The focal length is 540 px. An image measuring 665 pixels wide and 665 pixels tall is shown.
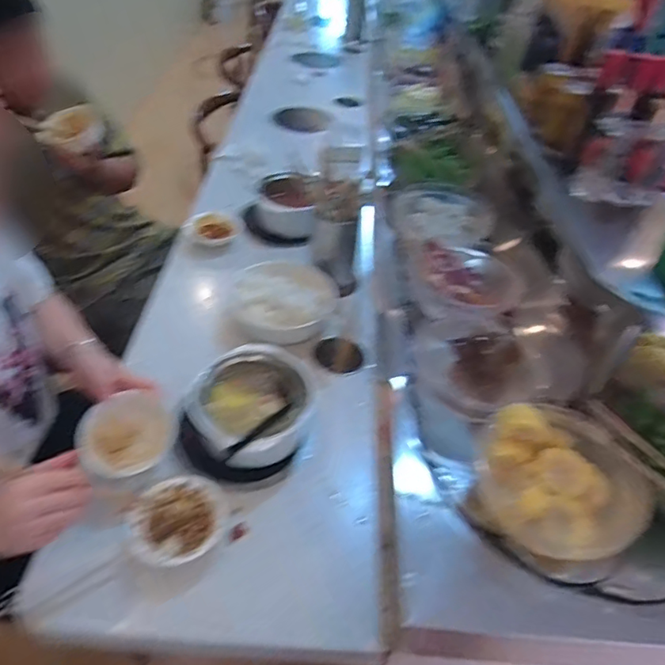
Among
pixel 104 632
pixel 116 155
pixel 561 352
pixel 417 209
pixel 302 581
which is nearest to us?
pixel 104 632

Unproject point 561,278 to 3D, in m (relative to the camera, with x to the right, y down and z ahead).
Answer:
(0.463, -0.110, 1.089)

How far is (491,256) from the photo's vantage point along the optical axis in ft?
3.27

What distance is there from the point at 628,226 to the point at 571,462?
347 mm

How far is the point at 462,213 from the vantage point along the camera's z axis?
1.10 m

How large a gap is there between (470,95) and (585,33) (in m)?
1.00

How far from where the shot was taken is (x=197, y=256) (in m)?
1.17

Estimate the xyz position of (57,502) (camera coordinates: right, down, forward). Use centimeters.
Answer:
(-28.7, 17.7, 56.3)

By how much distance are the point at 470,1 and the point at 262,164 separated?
2.785ft

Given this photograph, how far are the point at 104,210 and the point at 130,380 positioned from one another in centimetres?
66.6

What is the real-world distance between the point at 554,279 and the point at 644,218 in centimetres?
35.0

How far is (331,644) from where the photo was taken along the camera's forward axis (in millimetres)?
687

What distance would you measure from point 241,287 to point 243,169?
1.908 ft

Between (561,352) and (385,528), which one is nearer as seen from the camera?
(385,528)

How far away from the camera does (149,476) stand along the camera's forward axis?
2.366 ft

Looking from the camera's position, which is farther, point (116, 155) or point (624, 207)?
point (116, 155)

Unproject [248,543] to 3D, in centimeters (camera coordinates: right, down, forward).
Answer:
(-11.7, 29.2, 74.7)

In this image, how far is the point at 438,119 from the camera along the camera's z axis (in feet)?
4.90

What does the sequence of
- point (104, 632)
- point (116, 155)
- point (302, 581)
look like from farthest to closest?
point (116, 155) > point (302, 581) > point (104, 632)

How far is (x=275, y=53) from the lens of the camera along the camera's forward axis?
7.773 ft

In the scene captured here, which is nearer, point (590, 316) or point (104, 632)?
point (104, 632)

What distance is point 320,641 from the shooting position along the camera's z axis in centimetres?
69.3

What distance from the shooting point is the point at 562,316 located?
0.97 meters
